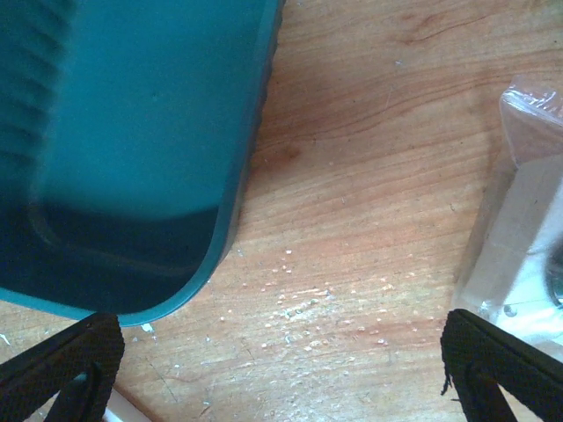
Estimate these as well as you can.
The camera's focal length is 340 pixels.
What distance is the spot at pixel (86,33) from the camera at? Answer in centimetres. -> Approximately 22.6 cm.
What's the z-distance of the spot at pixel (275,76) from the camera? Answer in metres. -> 0.211 m, roughly.
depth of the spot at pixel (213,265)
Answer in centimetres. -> The spot at pixel (213,265) sits about 14.0 cm away.
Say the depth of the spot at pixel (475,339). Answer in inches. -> Its depth is about 3.1 in.
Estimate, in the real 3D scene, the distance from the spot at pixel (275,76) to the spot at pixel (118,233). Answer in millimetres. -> Best guess: 139 mm.
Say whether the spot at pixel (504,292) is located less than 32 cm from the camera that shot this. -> yes
